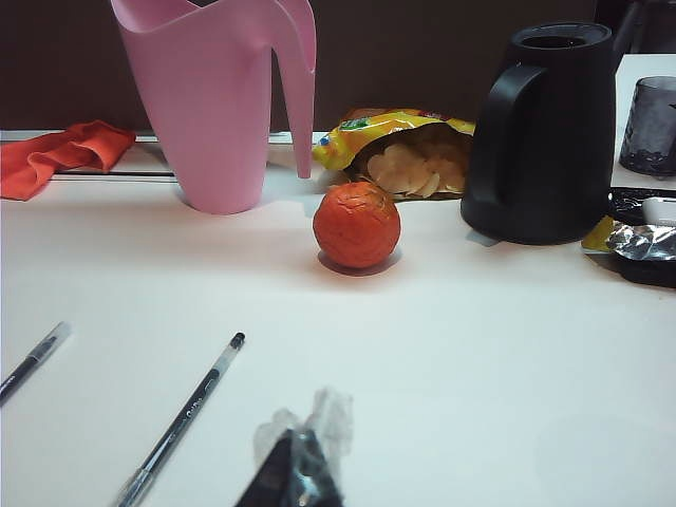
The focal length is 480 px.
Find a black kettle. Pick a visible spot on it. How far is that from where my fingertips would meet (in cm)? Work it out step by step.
Where the fingertips would meet: pixel (299, 438), depth ~ 9.6 cm
Black kettle: pixel (544, 132), depth ~ 39.5 cm
Ahead = object depth - fingertip depth = 39.5 - 9.6 = 29.9 cm
Right of the fingertips ~ 17.3 cm
Down from the fingertips ~ -13.5 cm
Total distance = sqrt(ahead**2 + right**2 + down**2) = sqrt(29.9**2 + 17.3**2 + (-13.5)**2) = 37.1 cm
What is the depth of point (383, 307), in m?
0.368
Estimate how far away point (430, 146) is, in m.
0.555
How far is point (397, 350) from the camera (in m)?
0.327
